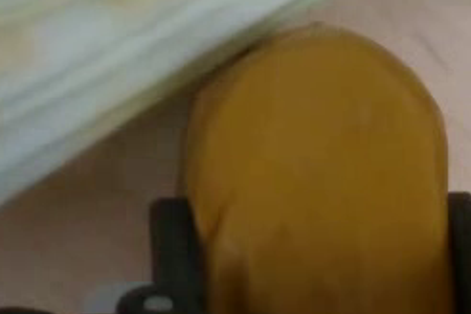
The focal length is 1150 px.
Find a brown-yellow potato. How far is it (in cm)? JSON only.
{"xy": [318, 224], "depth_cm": 17.8}
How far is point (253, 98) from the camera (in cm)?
19.1
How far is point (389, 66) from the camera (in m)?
0.19
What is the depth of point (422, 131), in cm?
18.5
